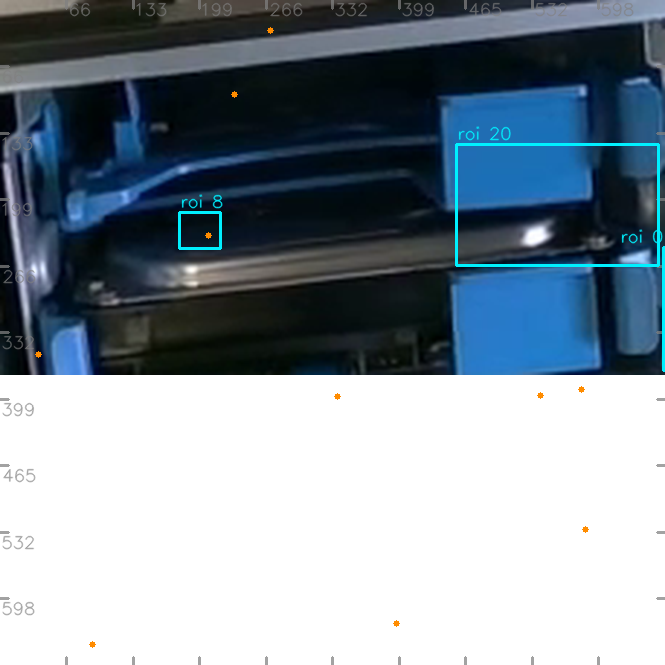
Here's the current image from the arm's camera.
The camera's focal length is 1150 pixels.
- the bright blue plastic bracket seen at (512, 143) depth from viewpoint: 8.0 inches
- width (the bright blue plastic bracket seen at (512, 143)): 1.0 inches
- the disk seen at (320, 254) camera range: 8.3 inches
